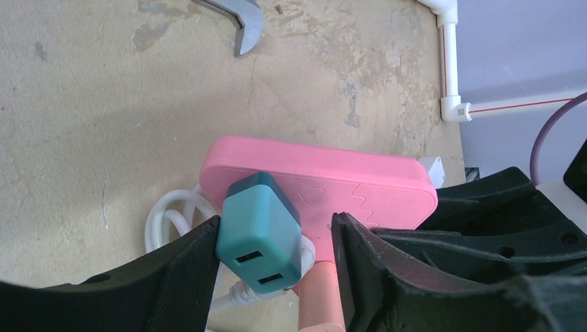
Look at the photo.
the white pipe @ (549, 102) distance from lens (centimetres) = 45.4
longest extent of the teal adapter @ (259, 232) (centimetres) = 5.8
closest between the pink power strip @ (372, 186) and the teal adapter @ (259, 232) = teal adapter
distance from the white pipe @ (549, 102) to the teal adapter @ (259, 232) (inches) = 21.2
